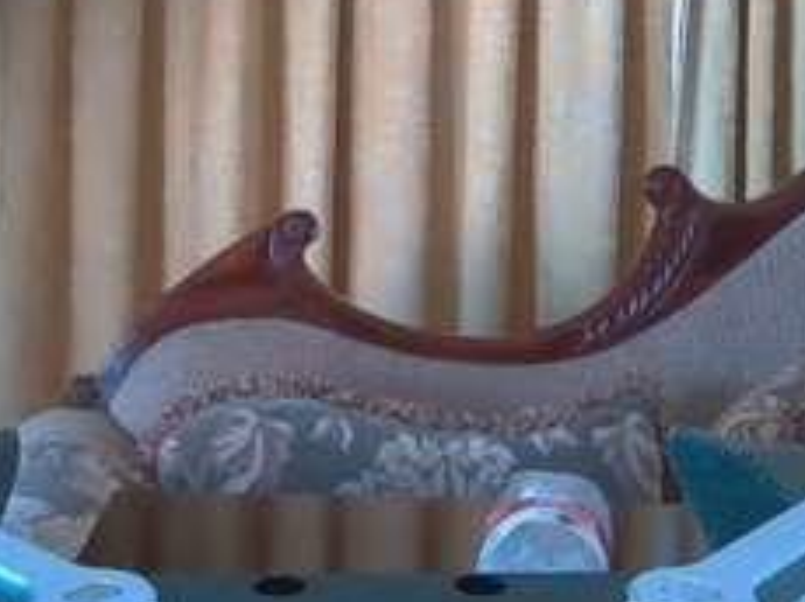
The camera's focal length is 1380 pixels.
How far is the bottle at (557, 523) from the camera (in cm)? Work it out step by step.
Real span ≈ 6.4 cm
Edges: (488, 523), (610, 523)
Span in pixels = 610 - 488 = 122 px
Distance from the camera = focal length · real span / span in pixels = 1380 · 6.4 / 122 = 72.4 cm
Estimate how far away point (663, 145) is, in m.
2.584
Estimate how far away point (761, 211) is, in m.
2.073
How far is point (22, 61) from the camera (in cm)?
263.5
